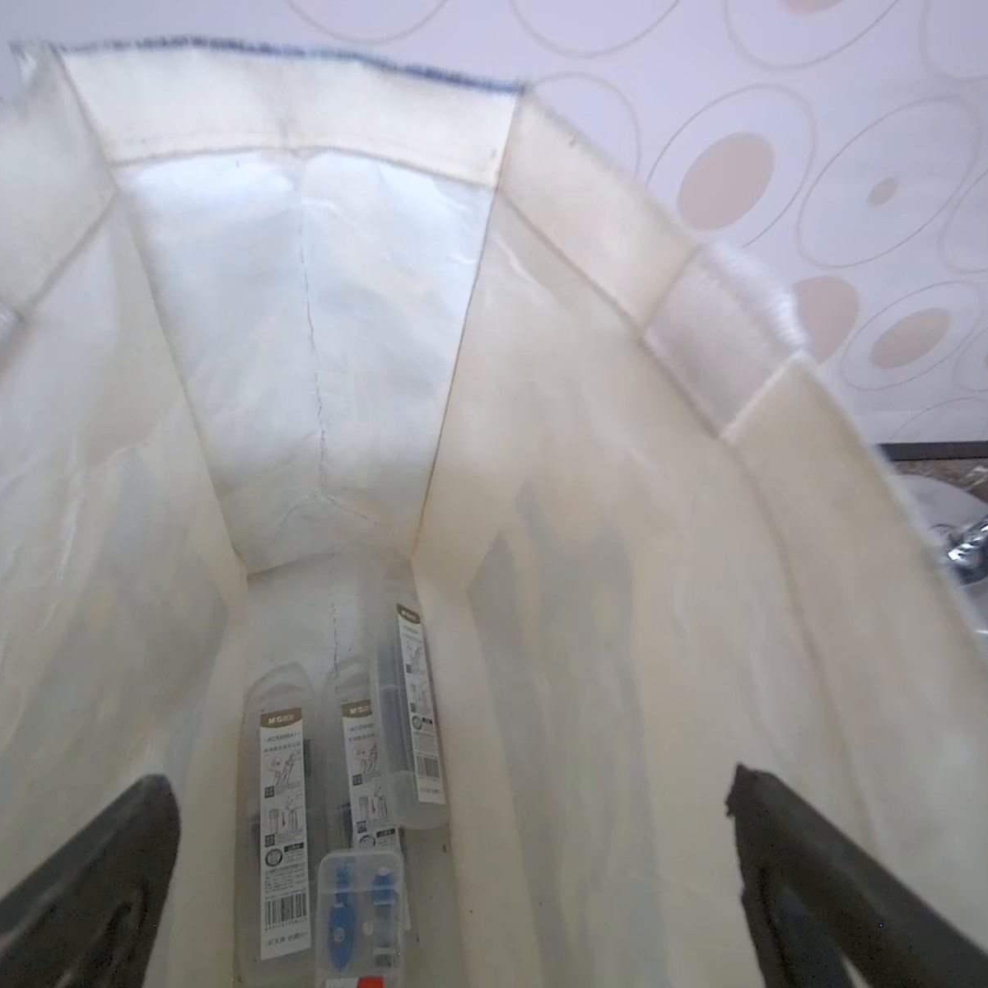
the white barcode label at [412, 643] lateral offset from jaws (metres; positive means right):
-0.025
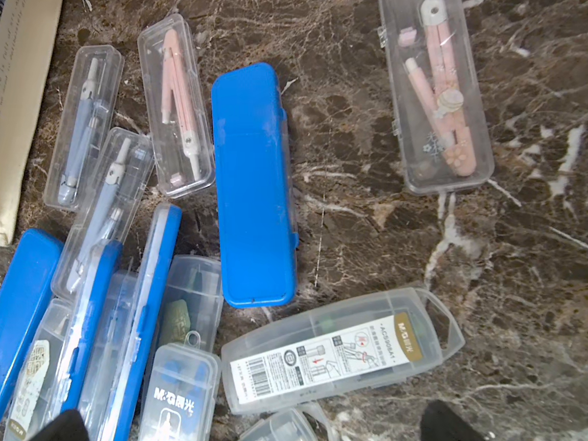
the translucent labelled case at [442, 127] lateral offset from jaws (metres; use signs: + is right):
0.109
